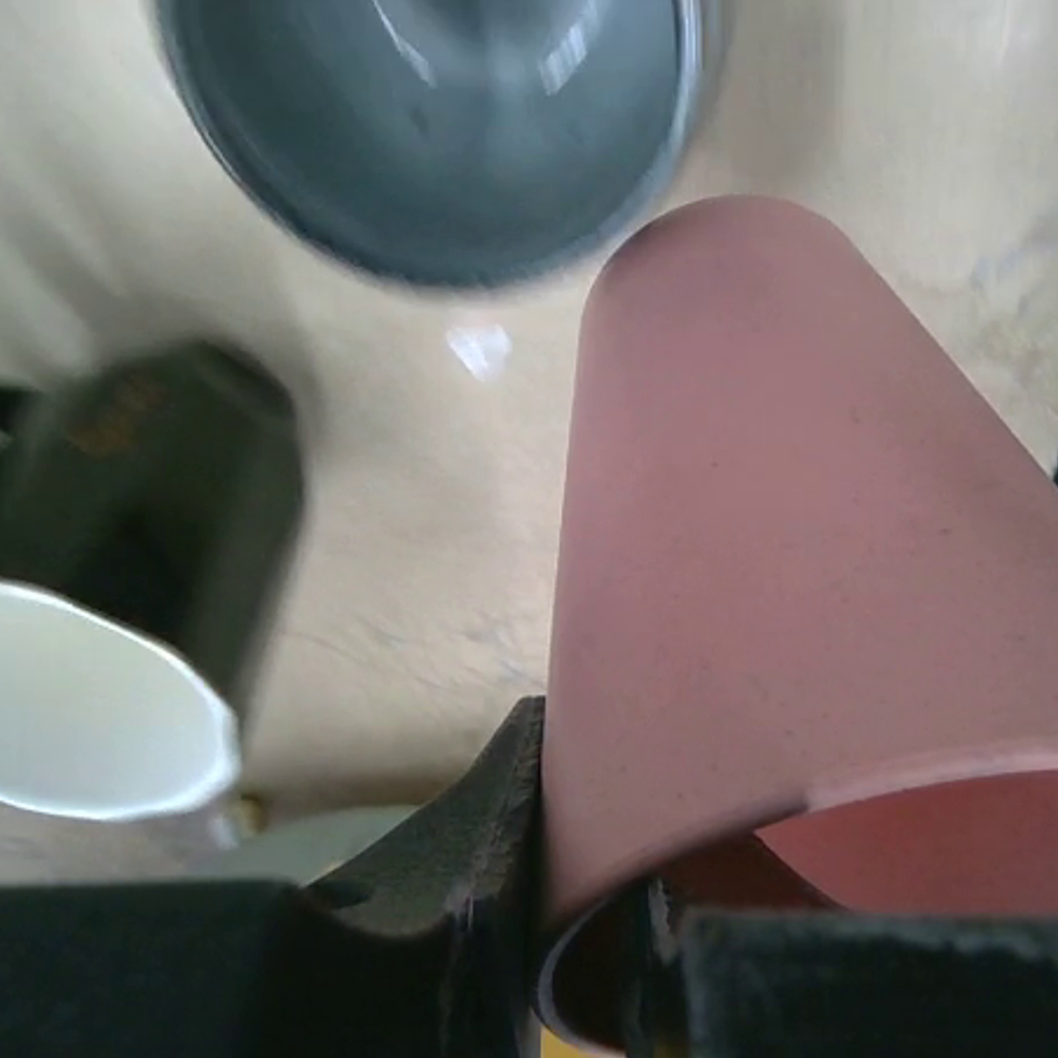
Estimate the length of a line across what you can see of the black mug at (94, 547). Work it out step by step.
Real span ≈ 11.1 cm
Opposite edges: (94, 378), (94, 818)
Span in pixels = 818 - 378 = 440 px
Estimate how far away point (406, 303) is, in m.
0.254
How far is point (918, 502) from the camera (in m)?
0.097
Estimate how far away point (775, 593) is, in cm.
9.0
